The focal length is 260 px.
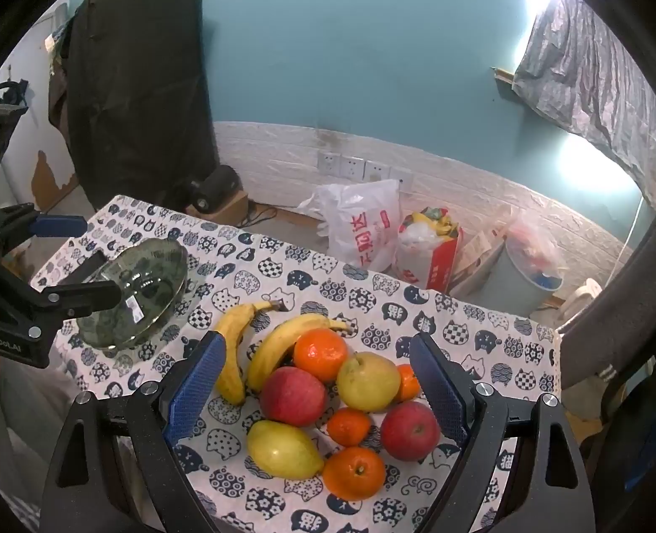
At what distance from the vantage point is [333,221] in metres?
0.805

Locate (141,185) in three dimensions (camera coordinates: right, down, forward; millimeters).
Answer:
(-664, -291, 715)

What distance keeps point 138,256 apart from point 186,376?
470mm

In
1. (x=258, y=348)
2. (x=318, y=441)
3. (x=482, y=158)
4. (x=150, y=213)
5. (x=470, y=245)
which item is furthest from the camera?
(x=470, y=245)

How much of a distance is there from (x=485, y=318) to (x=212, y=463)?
42.1 centimetres

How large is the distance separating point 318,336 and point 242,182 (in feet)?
3.220

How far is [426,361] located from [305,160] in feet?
2.978

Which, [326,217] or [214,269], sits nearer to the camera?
[214,269]

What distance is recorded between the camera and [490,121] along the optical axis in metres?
0.543

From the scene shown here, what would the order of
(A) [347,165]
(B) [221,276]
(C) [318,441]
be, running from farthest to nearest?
(A) [347,165] > (B) [221,276] > (C) [318,441]

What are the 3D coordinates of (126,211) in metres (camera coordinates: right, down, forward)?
(-0.539, -0.149, 0.531)

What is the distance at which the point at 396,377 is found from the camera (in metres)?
0.244

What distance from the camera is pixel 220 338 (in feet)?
0.346

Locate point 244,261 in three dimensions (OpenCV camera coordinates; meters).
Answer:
(-0.134, -0.009, 0.401)

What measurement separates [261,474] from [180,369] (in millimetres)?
233

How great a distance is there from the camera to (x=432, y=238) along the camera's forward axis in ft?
2.128

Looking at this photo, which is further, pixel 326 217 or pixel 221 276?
pixel 326 217

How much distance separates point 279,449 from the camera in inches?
7.64

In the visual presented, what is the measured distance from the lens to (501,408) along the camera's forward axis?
59mm

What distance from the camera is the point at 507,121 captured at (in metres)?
0.515

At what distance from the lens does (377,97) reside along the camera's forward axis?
64.4 cm

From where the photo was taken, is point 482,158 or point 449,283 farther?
point 449,283

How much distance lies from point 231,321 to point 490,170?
0.792m
